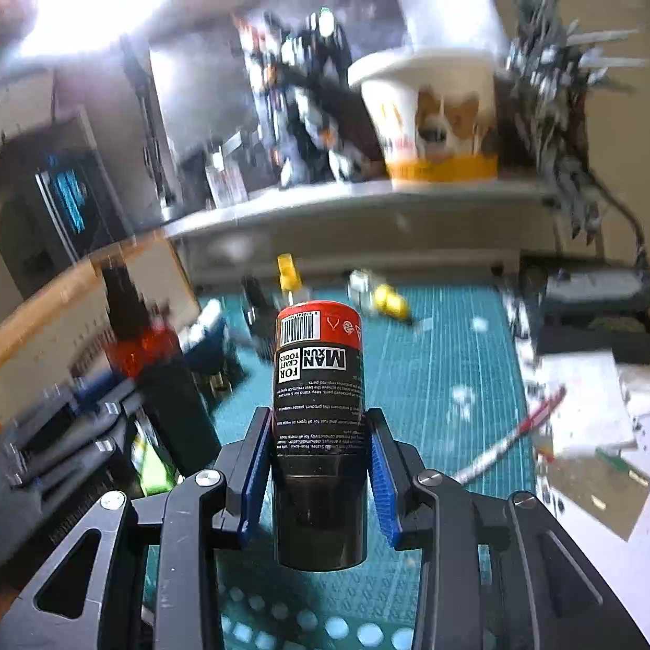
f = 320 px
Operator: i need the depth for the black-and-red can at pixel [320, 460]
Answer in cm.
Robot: approximately 9.3 cm
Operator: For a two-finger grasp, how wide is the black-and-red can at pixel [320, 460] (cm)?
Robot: approximately 3.0 cm
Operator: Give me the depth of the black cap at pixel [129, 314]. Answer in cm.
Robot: approximately 14.5 cm
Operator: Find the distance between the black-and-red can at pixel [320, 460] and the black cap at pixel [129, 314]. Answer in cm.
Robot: approximately 12.1 cm
